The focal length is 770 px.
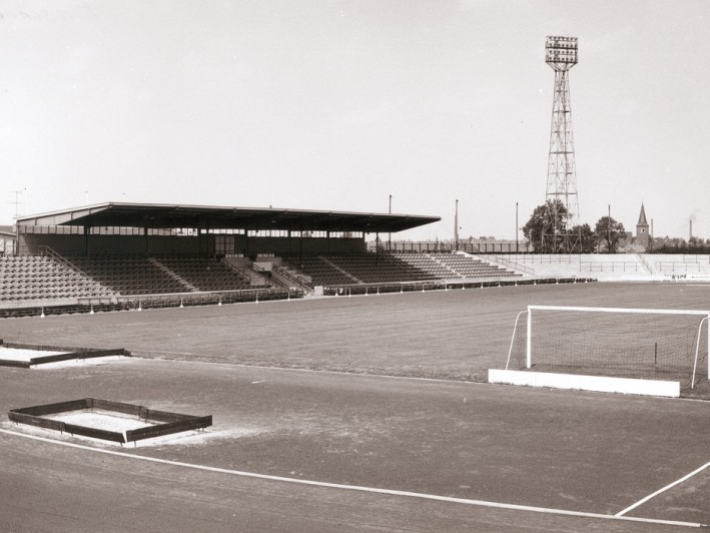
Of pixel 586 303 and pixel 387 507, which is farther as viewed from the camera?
pixel 586 303

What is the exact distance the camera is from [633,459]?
38.0ft

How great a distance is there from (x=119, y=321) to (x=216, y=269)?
85.9ft

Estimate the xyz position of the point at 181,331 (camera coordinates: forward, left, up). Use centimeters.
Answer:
(3259, 734, -274)

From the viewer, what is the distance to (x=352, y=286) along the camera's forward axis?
6532 centimetres

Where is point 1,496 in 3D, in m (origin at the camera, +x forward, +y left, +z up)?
(9.54, 4.37, -2.84)

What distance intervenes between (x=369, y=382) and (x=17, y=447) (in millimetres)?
9094

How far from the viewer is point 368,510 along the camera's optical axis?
30.2ft

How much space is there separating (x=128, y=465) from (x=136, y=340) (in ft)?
60.9

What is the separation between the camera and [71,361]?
23.0 m

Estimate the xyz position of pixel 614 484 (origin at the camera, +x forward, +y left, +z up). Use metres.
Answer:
(10.28, -3.48, -2.92)

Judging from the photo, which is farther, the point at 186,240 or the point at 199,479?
the point at 186,240

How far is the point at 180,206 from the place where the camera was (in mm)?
57175

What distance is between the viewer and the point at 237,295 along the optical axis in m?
55.0

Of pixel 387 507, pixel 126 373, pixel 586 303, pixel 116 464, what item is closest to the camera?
pixel 387 507

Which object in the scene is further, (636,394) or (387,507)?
(636,394)

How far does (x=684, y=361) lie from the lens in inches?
889

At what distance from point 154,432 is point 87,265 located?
4668 centimetres

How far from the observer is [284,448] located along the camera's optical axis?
40.7 ft

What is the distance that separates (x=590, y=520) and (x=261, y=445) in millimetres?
5709

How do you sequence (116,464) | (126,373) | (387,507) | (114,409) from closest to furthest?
(387,507)
(116,464)
(114,409)
(126,373)

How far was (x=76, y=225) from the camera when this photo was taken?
60.4m

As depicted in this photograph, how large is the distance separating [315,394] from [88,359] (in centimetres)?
932
